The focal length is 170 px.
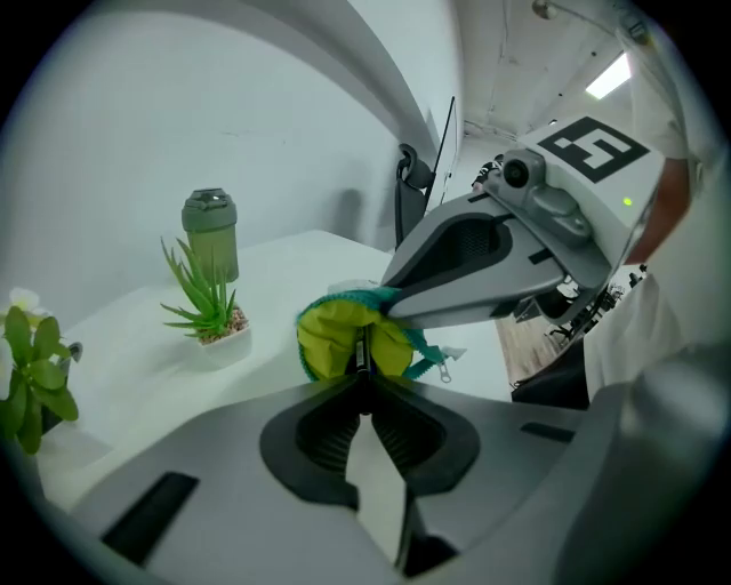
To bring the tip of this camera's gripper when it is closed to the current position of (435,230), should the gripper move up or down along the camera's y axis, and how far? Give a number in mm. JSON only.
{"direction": "up", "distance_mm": 94}

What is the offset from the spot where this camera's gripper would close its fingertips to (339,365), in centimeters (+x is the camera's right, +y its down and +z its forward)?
(-2.5, -0.2, 0.2)

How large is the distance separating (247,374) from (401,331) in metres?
0.16

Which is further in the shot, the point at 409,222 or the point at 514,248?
the point at 409,222

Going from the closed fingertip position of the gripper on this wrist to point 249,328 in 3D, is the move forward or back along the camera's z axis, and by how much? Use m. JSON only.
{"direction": "forward", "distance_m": 0.035}

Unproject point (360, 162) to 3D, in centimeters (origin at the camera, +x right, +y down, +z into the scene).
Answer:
(-2.0, -64.4, 75.6)

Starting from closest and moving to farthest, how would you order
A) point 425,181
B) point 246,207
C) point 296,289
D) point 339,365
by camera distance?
point 339,365, point 296,289, point 246,207, point 425,181

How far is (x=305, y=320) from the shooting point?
10.6 cm

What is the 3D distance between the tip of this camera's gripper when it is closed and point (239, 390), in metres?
0.14

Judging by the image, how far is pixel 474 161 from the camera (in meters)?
3.12

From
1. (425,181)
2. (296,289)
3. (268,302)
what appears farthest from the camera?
(425,181)

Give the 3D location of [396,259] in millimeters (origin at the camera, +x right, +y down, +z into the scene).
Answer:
(22, -20, 112)

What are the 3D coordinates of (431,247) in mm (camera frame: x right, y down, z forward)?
(43, -27, 104)

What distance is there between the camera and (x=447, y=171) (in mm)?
1447

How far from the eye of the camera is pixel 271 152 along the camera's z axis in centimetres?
38.4

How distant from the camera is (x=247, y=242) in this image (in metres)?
0.46

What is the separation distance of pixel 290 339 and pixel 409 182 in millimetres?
749

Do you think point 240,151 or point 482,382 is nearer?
point 482,382

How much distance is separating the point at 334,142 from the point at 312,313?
2.488ft

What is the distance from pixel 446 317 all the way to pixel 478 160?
502.9 centimetres

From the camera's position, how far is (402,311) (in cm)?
9.5

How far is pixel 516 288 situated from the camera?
0.07 meters

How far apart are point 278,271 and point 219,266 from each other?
112mm

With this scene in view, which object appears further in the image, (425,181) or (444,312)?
(425,181)

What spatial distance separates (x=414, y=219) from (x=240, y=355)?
787mm

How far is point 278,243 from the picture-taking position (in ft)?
1.46

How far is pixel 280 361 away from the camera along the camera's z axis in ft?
0.56
